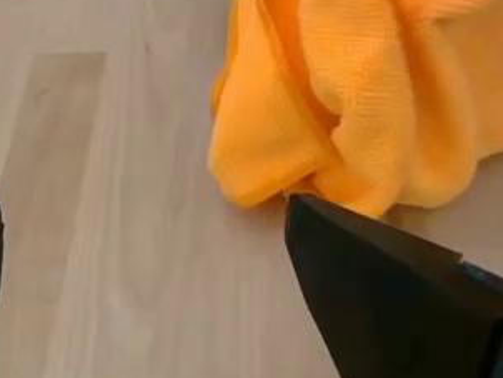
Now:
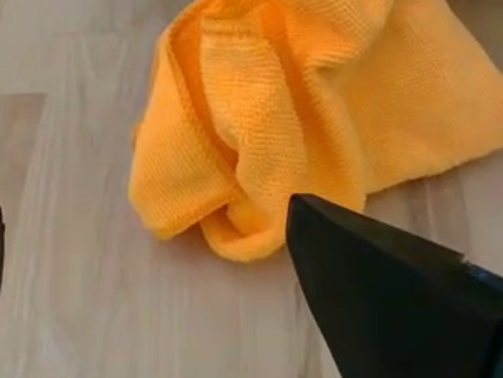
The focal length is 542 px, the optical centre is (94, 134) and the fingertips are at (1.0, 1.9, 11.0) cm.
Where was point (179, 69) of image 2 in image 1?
[271, 22]
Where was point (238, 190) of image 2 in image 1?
[332, 155]
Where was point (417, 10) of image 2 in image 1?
out of view
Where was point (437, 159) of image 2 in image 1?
out of view
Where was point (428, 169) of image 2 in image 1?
out of view
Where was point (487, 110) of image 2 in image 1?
out of view
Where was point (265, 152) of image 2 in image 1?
[372, 113]
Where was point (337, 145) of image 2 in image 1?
[449, 106]
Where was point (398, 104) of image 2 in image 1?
out of view
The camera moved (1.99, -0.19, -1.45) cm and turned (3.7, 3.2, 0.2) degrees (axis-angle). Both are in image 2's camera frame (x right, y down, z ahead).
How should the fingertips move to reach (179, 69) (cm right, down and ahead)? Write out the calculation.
Match in image 1: (271, 22)
Lens distortion: small
Corrected for the turn = (271, 22) rotated by (-3.7, -3.2, -0.2) degrees = (236, 59)
Parallax in x = 236 − 179 = 57 px
Pixels from centre = 236 − 94 = 142 px
Depth = (focal length × move right − pixels from centre × move ahead) ÷ parallax = (542 × 1.99 − 142 × (-1.45)) ÷ 57 = (1078.58 − (-205.9)) ÷ 57 = 1284.48 ÷ 57 = 22.5 cm
Right of the camera = (x − centre x) × depth ÷ focal length = (179 − 94) × 22.5 ÷ 542 = 3.5 cm
Down from the camera = (y − centre y) × depth ÷ focal length = (69 − 134) × 22.5 ÷ 542 = -2.7 cm
Offset = (right, down, depth) − fingertips = (3.5, -2.7, 22.5) − (1.0, 1.9, 11.0) = (2.5, -4.6, 11.5) cm
If I closed now, would that point be between the fingertips? no
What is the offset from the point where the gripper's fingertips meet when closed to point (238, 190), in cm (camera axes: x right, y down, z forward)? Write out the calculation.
Match in image 1: (332, 155)
Lens distortion: small
Corrected for the turn = (332, 155) rotated by (-3.7, -3.2, -0.2) degrees = (298, 189)
Parallax in x = 298 − 238 = 60 px
Pixels from centre = 298 − 94 = 204 px
Depth = (focal length × move right − pixels from centre × move ahead) ÷ parallax = (542 × 1.99 − 204 × (-1.45)) ÷ 60 = (1078.58 − (-295.8)) ÷ 60 = 1374.38 ÷ 60 = 22.9 cm
Right of the camera = (x − centre x) × depth ÷ focal length = (238 − 94) × 22.9 ÷ 542 = 6.1 cm
Down from the camera = (y − centre y) × depth ÷ focal length = (190 − 134) × 22.9 ÷ 542 = 2.4 cm
Offset = (right, down, depth) − fingertips = (6.1, 2.4, 22.9) − (1.0, 1.9, 11.0) = (5.1, 0.5, 11.9) cm
If I closed now, would that point be between the fingertips? no
